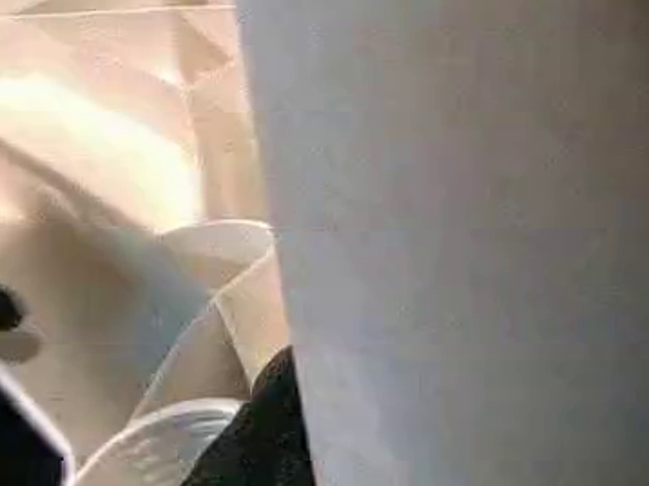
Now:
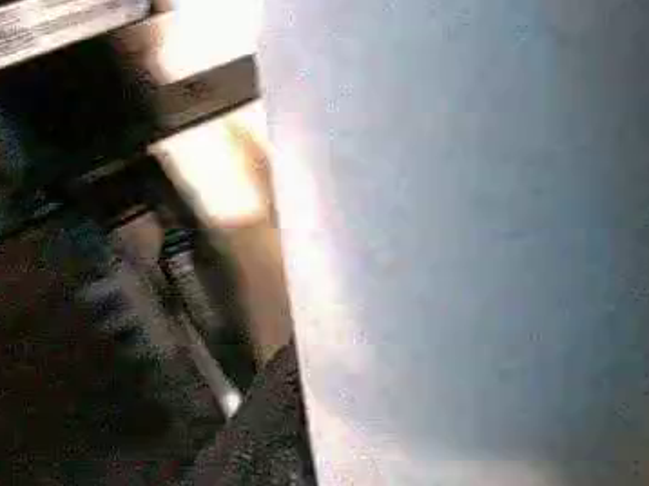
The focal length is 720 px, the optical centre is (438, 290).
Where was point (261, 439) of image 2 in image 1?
on the gripper
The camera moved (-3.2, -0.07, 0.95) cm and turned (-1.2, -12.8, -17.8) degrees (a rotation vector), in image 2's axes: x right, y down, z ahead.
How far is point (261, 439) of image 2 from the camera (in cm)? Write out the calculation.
In image 1: it moves with the camera, so can't triangulate
Estimated depth ≈ 7.7 cm
